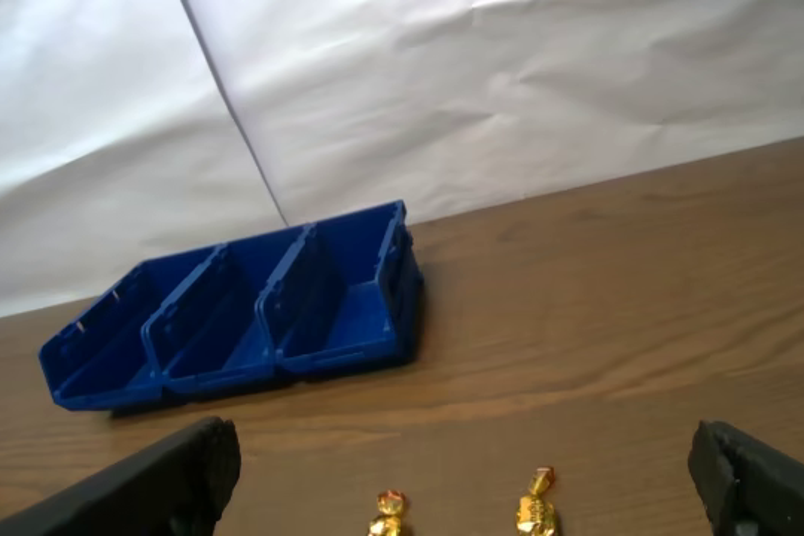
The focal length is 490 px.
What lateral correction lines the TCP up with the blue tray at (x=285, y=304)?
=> Maybe 6 in to the left.
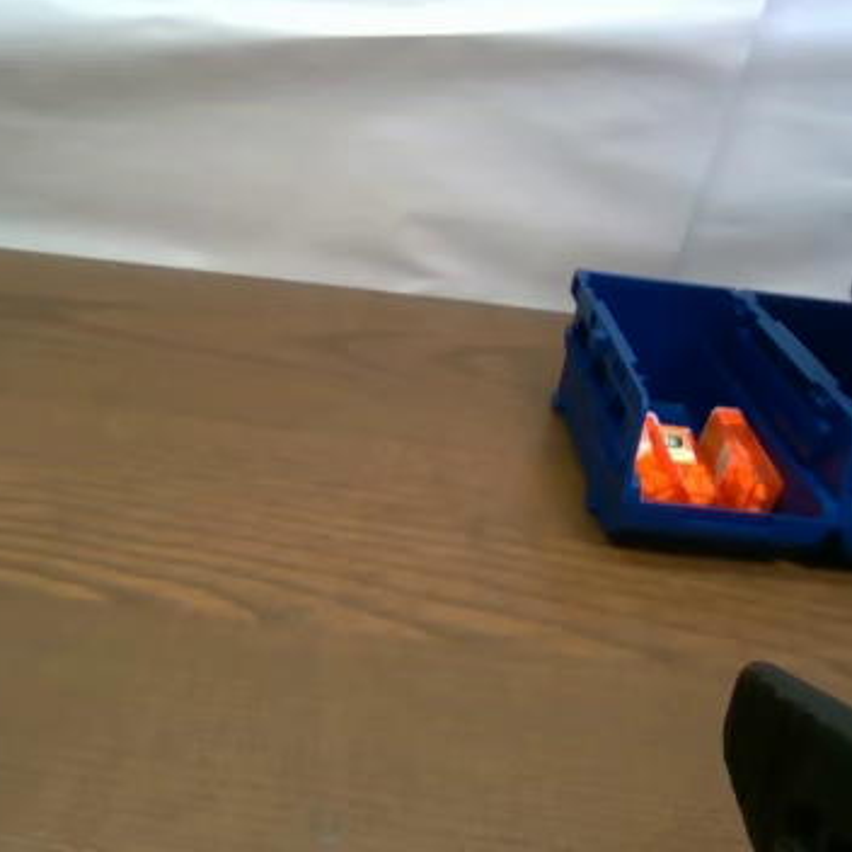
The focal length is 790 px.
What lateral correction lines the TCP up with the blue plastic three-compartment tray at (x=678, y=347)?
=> Maybe 7 in to the right.
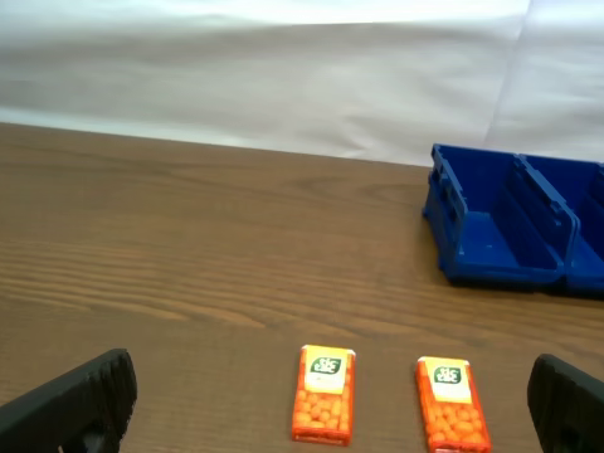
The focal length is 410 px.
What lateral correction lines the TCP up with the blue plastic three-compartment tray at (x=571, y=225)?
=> Maybe 8 in to the right.
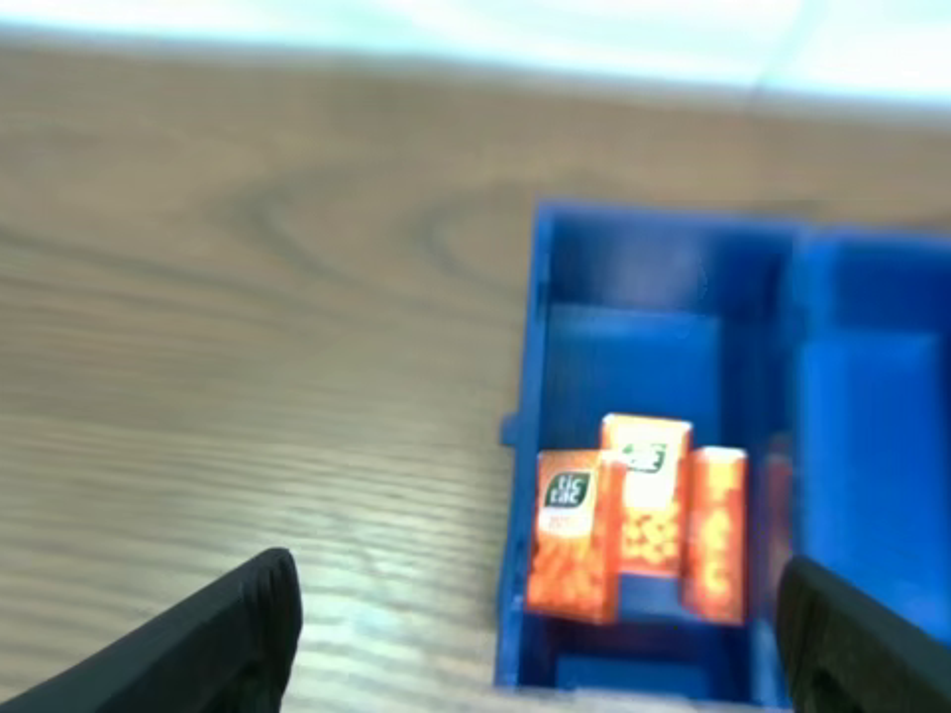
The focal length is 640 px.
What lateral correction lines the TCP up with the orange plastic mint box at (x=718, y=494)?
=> Maybe 3 in to the right.
